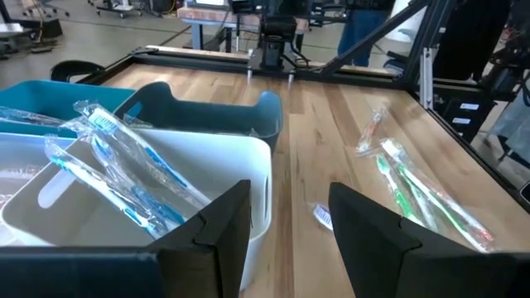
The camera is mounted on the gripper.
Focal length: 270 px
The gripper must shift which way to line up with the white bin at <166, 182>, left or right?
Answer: left
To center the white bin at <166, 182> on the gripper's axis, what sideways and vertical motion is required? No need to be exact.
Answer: 12 cm left, 7 cm down
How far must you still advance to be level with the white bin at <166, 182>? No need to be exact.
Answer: approx. 16 cm
